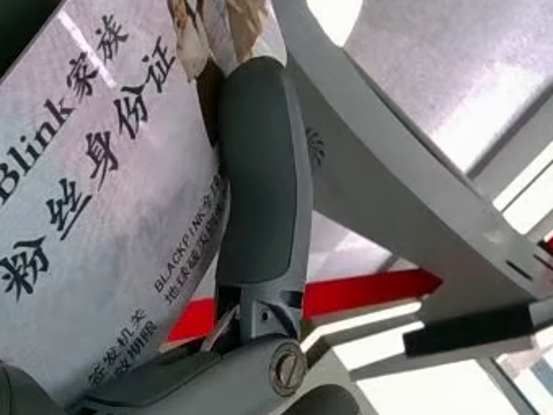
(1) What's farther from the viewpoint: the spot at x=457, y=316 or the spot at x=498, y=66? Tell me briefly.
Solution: The spot at x=498, y=66 lies farther out.
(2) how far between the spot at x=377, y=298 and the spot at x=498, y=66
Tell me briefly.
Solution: Estimated: 1.93 m.
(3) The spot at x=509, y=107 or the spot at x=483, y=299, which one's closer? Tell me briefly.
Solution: The spot at x=483, y=299.
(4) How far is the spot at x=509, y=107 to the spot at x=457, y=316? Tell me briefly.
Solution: About 2.20 m apart.
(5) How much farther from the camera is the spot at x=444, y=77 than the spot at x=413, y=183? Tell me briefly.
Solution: Roughly 1.38 m farther from the camera.
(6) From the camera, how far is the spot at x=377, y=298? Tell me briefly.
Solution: The spot at x=377, y=298 sits about 1.10 m away.
